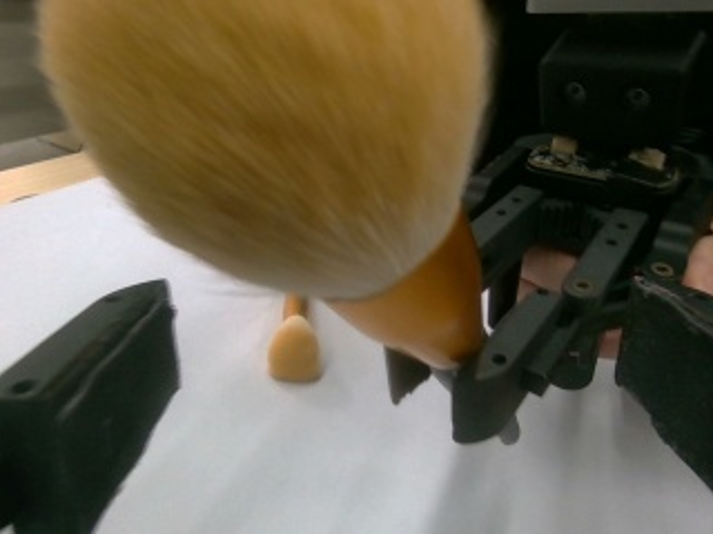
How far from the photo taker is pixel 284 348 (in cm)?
26.0

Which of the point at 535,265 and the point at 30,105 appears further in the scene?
the point at 30,105

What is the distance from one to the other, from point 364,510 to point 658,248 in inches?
6.17

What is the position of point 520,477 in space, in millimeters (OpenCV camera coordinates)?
(81, 105, 241)

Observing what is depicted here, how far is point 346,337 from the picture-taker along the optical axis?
0.31 m

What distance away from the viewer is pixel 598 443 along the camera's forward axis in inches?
10.61

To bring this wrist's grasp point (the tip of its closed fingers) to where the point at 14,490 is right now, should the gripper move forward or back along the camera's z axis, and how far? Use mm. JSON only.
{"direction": "back", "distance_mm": 54}

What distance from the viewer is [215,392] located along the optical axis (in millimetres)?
250

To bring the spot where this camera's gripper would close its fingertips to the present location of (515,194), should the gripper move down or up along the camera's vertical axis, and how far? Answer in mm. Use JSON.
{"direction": "up", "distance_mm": 34}

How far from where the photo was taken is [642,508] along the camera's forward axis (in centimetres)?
23.9

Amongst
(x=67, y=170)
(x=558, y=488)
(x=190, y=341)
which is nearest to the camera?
(x=558, y=488)

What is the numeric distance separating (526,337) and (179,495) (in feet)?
0.54

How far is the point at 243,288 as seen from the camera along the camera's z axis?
0.33 metres

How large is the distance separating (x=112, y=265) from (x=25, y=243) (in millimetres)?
64

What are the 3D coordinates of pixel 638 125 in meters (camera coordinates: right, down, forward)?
(0.096, -0.048, 0.165)

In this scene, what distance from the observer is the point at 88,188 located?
0.41 meters

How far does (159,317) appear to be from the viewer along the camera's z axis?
0.08m

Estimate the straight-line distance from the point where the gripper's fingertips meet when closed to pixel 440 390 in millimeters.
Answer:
185

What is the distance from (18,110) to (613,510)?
1754 millimetres

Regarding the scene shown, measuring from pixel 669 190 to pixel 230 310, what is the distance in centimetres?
24.2

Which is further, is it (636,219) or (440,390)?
(440,390)

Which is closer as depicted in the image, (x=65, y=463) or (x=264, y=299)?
(x=65, y=463)

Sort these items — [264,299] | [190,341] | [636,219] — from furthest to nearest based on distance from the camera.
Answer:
[264,299], [190,341], [636,219]

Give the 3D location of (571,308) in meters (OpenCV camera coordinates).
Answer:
(0.057, 0.011, 0.129)

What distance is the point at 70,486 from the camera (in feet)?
0.20

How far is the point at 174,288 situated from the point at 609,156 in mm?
260

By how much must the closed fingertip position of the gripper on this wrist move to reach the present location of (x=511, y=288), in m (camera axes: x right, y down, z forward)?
(0.053, 0.001, 0.076)
